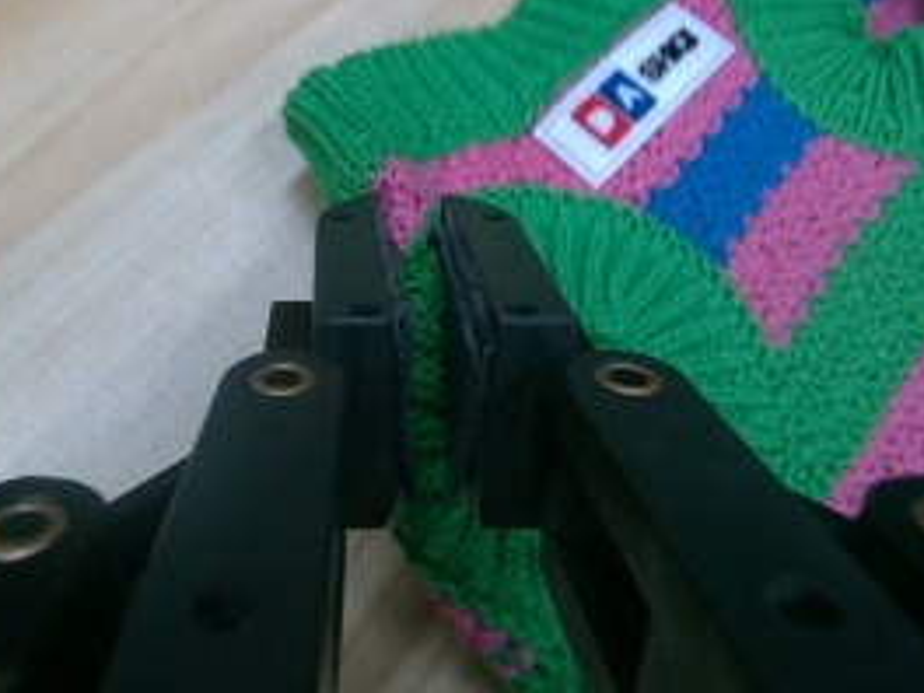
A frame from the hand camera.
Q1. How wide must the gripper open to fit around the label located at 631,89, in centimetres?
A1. ~1.4 cm

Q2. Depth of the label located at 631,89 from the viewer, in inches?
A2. ~4.7 in

